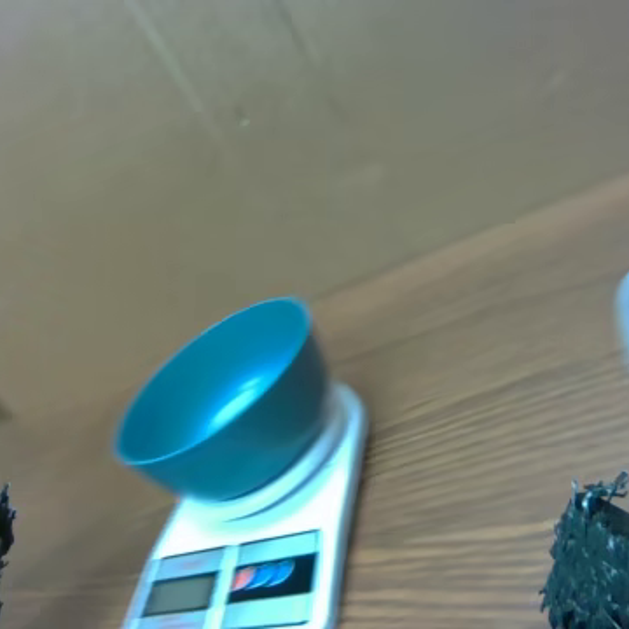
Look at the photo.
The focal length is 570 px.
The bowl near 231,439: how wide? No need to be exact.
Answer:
14 cm
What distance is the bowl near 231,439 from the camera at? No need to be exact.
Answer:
33 cm
